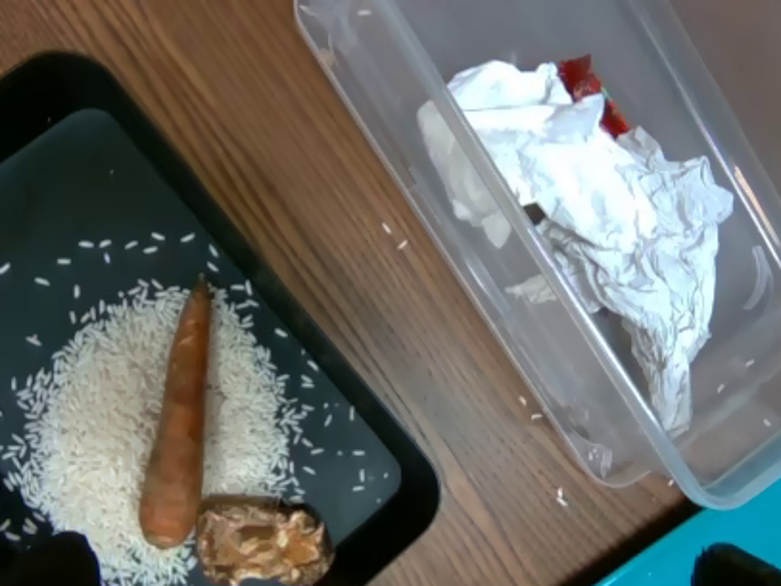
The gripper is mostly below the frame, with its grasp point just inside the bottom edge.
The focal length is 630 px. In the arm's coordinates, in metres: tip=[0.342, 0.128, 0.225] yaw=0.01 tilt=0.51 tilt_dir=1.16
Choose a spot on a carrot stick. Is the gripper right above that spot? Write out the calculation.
Carrot stick: pixel (179, 412)
Going straight down, the gripper lands at: (295, 417)
Offset right in the picture ≈ -0.055 m
Offset up in the picture ≈ 0.006 m
Picture right, in the arm's axes = (cos(yaw), sin(yaw)) = (cos(0.01), sin(0.01)) = (1.000, 0.010)
Picture up, in the arm's axes = (-sin(yaw), cos(yaw)) = (-0.010, 1.000)
Move = offset right * picture right + offset up * picture up = -0.055 * (1.000, 0.010) + 0.006 * (-0.010, 1.000) = (-0.055, 0.005) m
Target = tip + move = (0.342, 0.128) + (-0.055, 0.005) = (0.287, 0.133) m
Distance to move = sqrt((-0.055)^2 + 0.005^2) = 0.055 m
Lined up (within 0.02 m)? 0.055 >= 0.02, so no
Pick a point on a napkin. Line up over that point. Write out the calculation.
Napkin: pixel (607, 193)
Going straight down, the gripper lands at: (295, 417)
Offset right in the picture ≈ 0.143 m
Offset up in the picture ≈ 0.111 m
Picture right, in the arm's axes = (cos(yaw), sin(yaw)) = (cos(0.01), sin(0.01)) = (1.000, 0.010)
Picture up, in the arm's axes = (-sin(yaw), cos(yaw)) = (-0.010, 1.000)
Move = offset right * picture right + offset up * picture up = 0.143 * (1.000, 0.010) + 0.111 * (-0.010, 1.000) = (0.142, 0.112) m
Target = tip + move = (0.342, 0.128) + (0.142, 0.112) = (0.484, 0.240) m
Distance to move = sqrt(0.142^2 + 0.112^2) = 0.181 m
Lined up already (within 0.02 m)? 0.181 >= 0.02, so no
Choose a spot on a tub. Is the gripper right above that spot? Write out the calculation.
Tub: pixel (760, 241)
Going straight down, the gripper lands at: (295, 417)
Offset right in the picture ≈ 0.272 m
Offset up in the picture ≈ 0.102 m
Picture right, in the arm's axes = (cos(yaw), sin(yaw)) = (cos(0.01), sin(0.01)) = (1.000, 0.010)
Picture up, in the arm's axes = (-sin(yaw), cos(yaw)) = (-0.010, 1.000)
Move = offset right * picture right + offset up * picture up = 0.272 * (1.000, 0.010) + 0.102 * (-0.010, 1.000) = (0.271, 0.105) m
Target = tip + move = (0.342, 0.128) + (0.271, 0.105) = (0.613, 0.233) m
Distance to move = sqrt(0.271^2 + 0.105^2) = 0.291 m
Lined up (within 0.02 m)? 0.291 >= 0.02, so no
